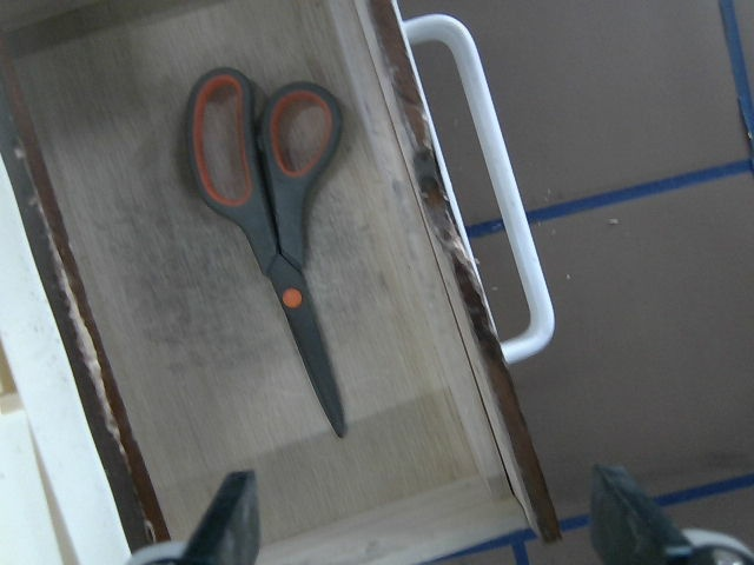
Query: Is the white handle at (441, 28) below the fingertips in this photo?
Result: No.
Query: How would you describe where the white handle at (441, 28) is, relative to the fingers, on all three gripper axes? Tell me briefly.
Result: Go 1.5 cm right, 16.3 cm up and 10.2 cm forward.
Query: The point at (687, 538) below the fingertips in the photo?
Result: Yes.
